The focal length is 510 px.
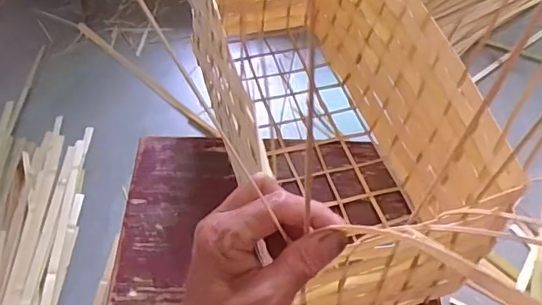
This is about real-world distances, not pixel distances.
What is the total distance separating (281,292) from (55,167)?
79.2 centimetres

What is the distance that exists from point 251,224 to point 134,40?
1053mm

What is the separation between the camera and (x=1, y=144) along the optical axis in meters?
1.051

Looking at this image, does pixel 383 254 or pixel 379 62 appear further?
pixel 379 62

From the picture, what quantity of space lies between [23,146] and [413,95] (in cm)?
81.8

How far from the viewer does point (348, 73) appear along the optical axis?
2.205 feet

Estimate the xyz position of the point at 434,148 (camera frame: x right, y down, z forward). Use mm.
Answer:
(166, -5, 521)

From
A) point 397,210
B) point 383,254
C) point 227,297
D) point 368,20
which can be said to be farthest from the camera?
point 368,20

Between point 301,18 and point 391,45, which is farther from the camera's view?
point 301,18

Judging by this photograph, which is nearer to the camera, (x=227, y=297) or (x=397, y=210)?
(x=227, y=297)

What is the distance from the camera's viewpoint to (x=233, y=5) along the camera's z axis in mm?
692

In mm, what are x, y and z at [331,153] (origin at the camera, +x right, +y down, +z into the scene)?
(73, 1, 611)

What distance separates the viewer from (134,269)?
50.5 centimetres

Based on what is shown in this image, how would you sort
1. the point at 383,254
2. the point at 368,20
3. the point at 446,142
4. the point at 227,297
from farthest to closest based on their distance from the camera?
the point at 368,20
the point at 446,142
the point at 383,254
the point at 227,297

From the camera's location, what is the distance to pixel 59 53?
1225 mm

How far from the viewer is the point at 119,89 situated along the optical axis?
1.163 meters

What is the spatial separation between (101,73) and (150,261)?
0.792m

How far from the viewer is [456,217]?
370 millimetres

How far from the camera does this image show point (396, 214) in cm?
55.4

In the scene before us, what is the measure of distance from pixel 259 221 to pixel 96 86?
96.0 cm

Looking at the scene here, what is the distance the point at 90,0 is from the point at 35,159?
499 millimetres

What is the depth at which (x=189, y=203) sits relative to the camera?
1.846ft

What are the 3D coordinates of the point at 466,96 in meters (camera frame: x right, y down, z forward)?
(0.176, -0.050, 0.461)
